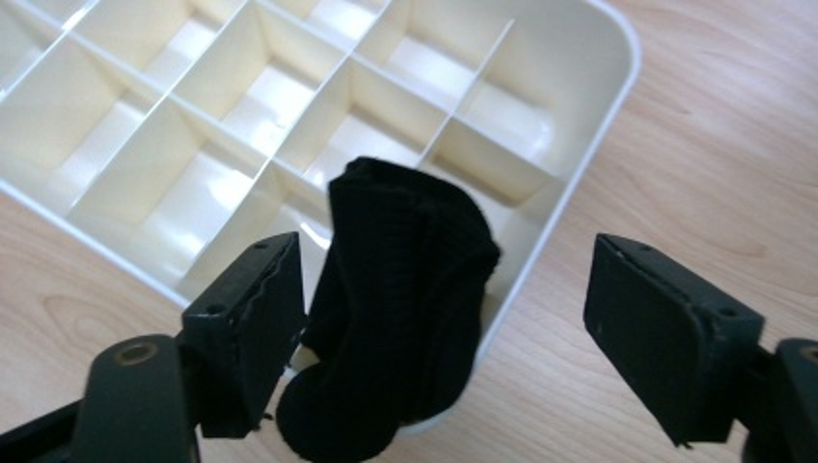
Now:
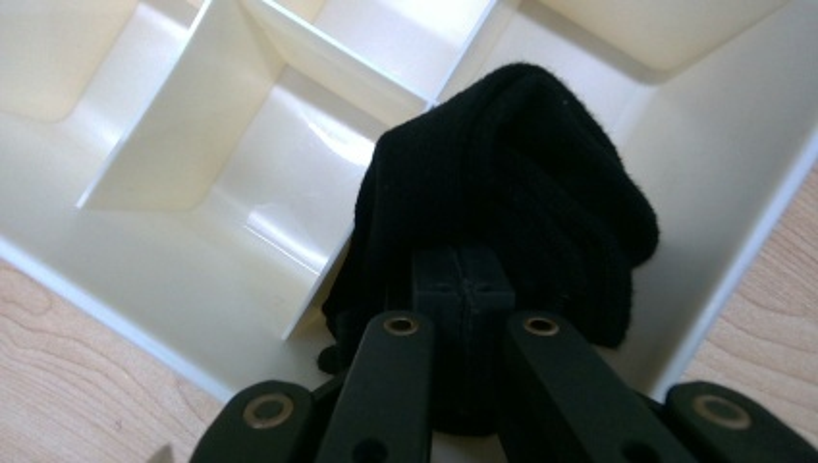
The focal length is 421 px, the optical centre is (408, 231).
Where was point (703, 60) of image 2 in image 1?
[530, 198]
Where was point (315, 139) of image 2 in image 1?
[308, 237]
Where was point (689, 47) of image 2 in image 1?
[523, 190]
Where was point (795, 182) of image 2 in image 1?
[528, 265]
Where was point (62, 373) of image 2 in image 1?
hidden
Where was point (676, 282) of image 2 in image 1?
[493, 312]
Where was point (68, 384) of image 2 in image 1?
hidden
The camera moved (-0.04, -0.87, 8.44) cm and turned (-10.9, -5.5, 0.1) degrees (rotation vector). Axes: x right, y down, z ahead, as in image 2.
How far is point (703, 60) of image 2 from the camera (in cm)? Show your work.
Same point in image 1: (530, 198)
Lens distortion: small
Corrected for the turn = (530, 198) rotated by (10.9, 5.5, -0.1) degrees = (580, 112)
Parallax in x = 580 − 703 = -123 px
Pixels from centre = 580 − 408 = 172 px
Depth = (focal length × move right − pixels from centre × move ahead) / parallax = (421 × (-0.04) − 172 × 8.44) / (-123) = (-16.84 − 1451.68) / (-123) = -1468.52 / (-123) = 11.9 cm
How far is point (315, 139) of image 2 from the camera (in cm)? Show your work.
Same point in image 1: (308, 237)
Lens distortion: small
Corrected for the turn = (308, 237) rotated by (10.9, 5.5, -0.1) degrees = (349, 157)
Parallax in x = 349 − 315 = 34 px
Pixels from centre = 349 − 408 = -59 px
Depth = (focal length × move right − pixels from centre × move ahead) / parallax = (421 × (-0.04) − (-59) × 8.44) / 34 = (-16.84 − (-497.96)) / 34 = 481.12 / 34 = 14.2 cm
